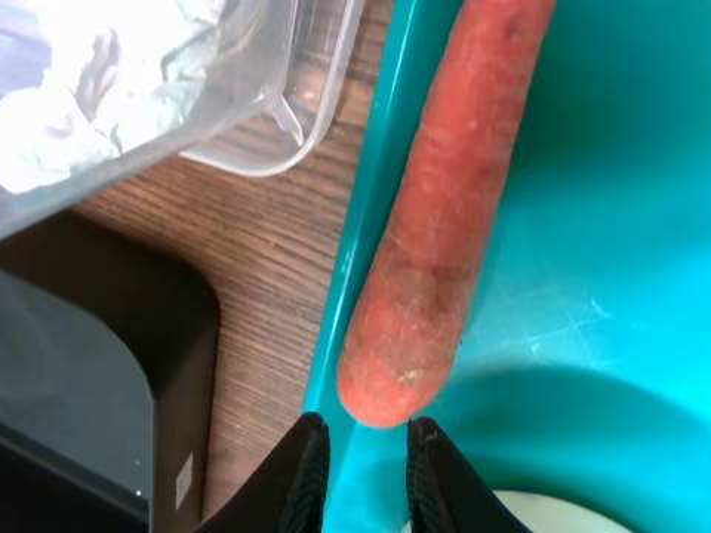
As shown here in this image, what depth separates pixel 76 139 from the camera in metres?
0.080

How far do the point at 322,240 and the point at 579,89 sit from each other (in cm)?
7.9

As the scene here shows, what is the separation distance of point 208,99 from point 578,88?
0.250 ft

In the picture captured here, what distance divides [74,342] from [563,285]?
193 millimetres

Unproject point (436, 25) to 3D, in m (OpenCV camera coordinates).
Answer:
(0.016, -0.048, 0.095)

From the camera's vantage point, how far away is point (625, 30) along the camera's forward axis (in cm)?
9.3

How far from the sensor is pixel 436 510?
0.071m

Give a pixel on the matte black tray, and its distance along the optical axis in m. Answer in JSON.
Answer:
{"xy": [43, 372], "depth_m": 0.225}

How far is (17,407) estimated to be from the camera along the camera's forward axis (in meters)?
0.249

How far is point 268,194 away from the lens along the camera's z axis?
144 mm

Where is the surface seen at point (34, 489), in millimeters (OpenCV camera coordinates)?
(-169, 118, 257)

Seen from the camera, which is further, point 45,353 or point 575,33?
point 45,353

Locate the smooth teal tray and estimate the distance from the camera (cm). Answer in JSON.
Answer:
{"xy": [664, 267], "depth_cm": 10.9}

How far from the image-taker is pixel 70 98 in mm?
82

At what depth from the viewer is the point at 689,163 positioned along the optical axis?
0.323 feet

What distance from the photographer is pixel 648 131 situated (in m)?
0.099

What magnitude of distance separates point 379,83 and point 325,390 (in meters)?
0.090

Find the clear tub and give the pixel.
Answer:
(271, 91)

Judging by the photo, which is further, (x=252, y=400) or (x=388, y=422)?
(x=252, y=400)

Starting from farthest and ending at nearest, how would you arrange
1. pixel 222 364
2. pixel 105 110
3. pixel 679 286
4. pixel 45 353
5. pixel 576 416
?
pixel 45 353
pixel 222 364
pixel 576 416
pixel 679 286
pixel 105 110

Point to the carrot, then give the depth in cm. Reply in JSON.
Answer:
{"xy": [434, 222], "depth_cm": 10.2}
